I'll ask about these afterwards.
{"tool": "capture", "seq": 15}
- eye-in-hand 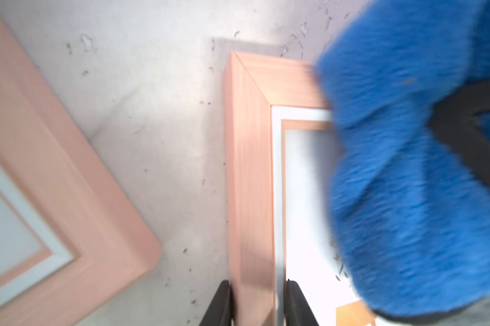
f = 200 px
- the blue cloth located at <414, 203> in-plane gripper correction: right by 5.6 cm, then up by 4.6 cm
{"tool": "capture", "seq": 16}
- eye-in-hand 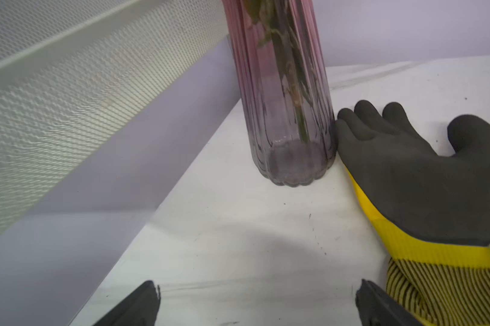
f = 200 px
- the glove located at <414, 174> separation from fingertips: 17.5 cm
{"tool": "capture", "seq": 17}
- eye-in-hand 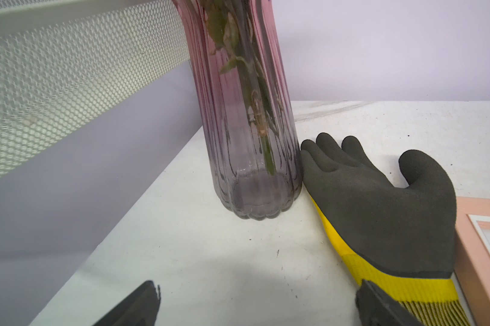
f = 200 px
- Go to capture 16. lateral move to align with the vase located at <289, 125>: right by 2.9 cm
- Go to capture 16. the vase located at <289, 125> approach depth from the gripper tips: 15.2 cm
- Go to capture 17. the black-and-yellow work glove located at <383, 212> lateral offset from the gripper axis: right by 11.0 cm
